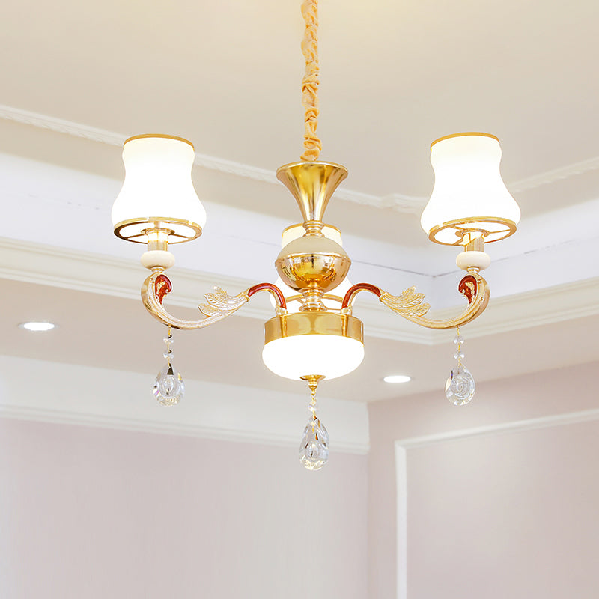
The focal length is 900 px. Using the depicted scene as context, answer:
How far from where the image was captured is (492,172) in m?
1.31

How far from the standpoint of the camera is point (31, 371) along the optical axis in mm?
3289

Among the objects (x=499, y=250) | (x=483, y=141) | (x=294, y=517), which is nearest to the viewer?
(x=483, y=141)

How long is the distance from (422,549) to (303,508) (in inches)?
20.3

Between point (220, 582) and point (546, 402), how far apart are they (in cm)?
143

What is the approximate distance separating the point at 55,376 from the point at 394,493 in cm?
151

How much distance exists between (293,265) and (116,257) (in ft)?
3.81

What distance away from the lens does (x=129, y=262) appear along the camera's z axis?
2.43 metres

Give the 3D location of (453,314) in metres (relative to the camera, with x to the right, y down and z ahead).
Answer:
(0.49, 0.05, 2.87)

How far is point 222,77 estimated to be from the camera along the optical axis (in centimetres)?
200

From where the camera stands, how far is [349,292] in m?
1.40

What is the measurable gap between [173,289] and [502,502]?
165 centimetres

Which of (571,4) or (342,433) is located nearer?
(571,4)

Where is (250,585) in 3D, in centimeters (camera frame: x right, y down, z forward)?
(-19, 113, 355)

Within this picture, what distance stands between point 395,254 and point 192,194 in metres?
1.85

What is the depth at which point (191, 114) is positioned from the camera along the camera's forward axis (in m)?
2.17

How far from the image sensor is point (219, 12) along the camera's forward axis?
1.76 metres

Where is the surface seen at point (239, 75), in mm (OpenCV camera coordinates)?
(-135, -499, 1999)

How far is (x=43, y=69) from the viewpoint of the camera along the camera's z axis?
1967 mm

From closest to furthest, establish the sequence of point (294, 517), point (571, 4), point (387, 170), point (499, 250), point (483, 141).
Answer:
1. point (483, 141)
2. point (571, 4)
3. point (387, 170)
4. point (499, 250)
5. point (294, 517)

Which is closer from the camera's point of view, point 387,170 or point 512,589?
point 387,170

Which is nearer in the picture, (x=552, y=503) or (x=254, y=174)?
(x=254, y=174)

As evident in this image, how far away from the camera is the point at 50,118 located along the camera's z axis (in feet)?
7.19
